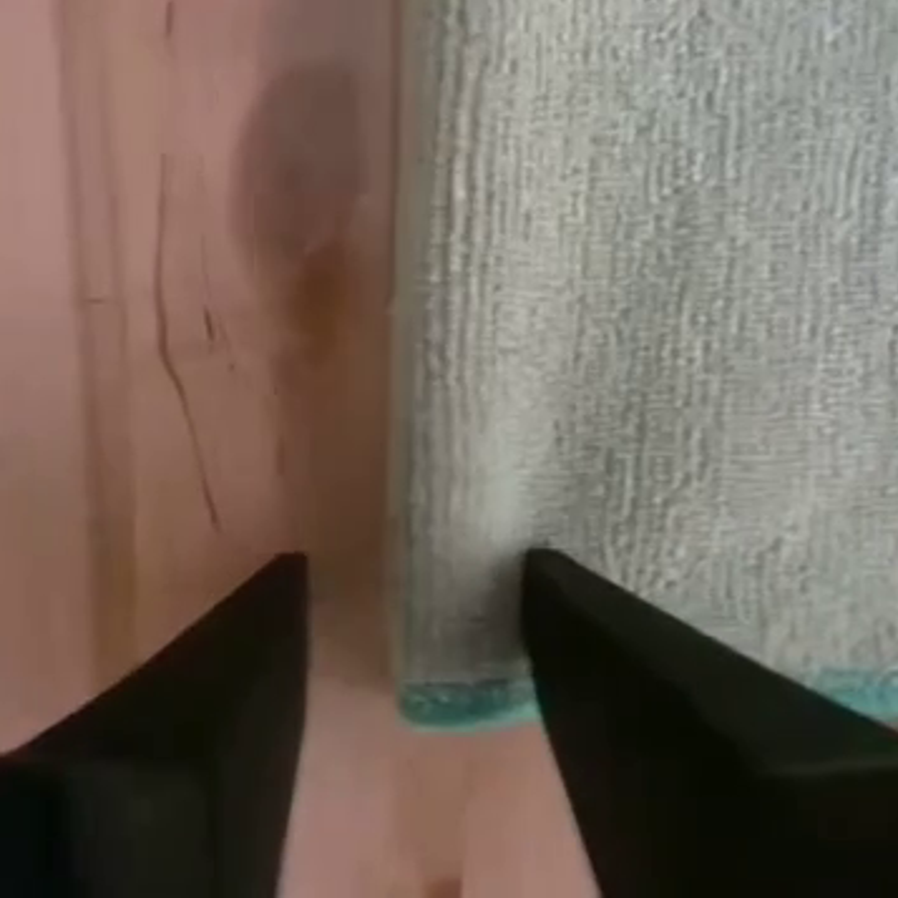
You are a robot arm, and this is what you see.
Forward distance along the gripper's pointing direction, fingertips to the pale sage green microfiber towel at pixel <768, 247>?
1.4 cm

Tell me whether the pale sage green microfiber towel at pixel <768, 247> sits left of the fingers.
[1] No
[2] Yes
1

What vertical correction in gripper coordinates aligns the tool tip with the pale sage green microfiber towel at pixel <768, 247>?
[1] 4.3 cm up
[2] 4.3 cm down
1

